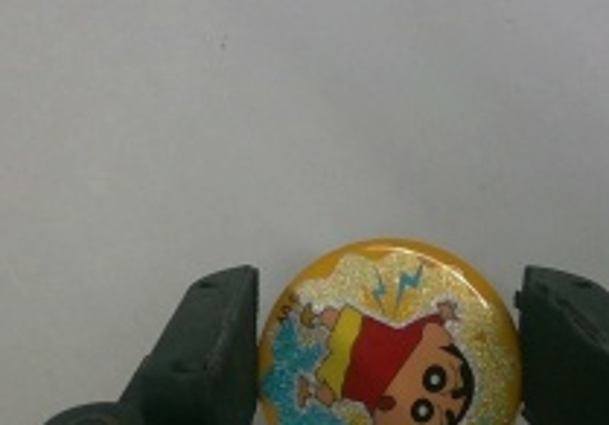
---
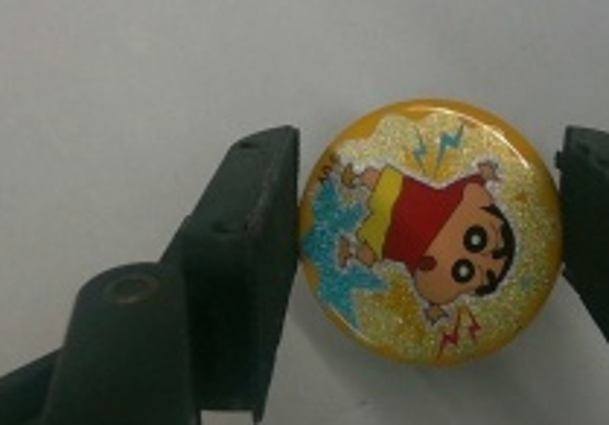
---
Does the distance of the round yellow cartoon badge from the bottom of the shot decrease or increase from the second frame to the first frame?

Decrease.

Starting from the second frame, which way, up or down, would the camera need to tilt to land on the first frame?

Up.

